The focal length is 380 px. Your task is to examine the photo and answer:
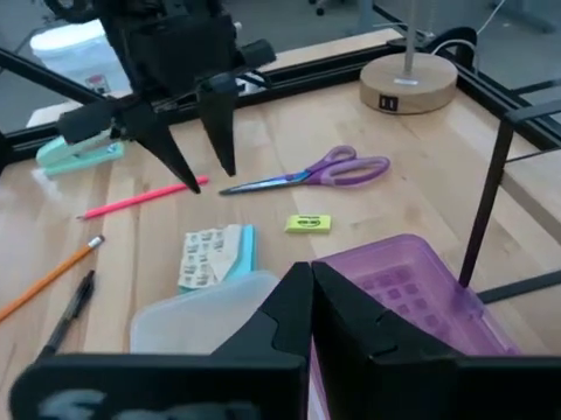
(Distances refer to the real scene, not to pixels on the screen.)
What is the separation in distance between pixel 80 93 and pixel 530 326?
0.614 metres

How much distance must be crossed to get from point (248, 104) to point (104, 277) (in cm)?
35.8

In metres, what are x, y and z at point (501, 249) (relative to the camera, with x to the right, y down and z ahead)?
(0.210, 0.037, 0.361)

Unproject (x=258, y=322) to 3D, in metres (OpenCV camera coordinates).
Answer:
(-0.004, 0.021, 0.069)

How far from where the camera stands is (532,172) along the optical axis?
222mm

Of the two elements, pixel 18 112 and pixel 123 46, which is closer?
pixel 123 46

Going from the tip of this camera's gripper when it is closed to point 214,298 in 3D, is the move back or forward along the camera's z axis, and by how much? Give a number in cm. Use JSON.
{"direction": "forward", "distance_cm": 22.4}

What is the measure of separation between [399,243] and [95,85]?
2033mm

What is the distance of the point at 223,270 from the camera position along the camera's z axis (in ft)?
1.208

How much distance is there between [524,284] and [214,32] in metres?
0.324

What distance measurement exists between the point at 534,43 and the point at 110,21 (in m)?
2.844

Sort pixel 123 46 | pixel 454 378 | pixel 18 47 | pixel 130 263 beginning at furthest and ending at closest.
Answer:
1. pixel 18 47
2. pixel 130 263
3. pixel 123 46
4. pixel 454 378

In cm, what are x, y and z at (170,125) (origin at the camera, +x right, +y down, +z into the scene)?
(-18.0, -13.8, 61.1)

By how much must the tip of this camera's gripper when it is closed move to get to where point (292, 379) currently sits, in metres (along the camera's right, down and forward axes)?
(-0.007, -0.003, -0.074)

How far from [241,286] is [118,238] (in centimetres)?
19.2

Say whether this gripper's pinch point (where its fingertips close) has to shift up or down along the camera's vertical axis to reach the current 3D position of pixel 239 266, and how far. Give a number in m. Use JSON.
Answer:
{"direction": "down", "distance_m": 0.037}

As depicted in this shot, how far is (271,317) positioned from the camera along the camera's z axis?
7.1cm

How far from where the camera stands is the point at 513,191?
0.225 metres

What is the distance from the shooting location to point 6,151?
22.92 inches

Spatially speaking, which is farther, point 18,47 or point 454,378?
point 18,47

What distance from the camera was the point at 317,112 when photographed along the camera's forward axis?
0.582 meters

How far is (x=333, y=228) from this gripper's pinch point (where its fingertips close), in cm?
30.2

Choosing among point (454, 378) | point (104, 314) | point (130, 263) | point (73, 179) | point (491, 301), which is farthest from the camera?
point (73, 179)

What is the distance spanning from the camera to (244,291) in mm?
331

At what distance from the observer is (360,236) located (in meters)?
0.395

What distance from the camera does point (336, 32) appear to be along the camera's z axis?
9.544ft

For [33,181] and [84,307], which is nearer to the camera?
[84,307]
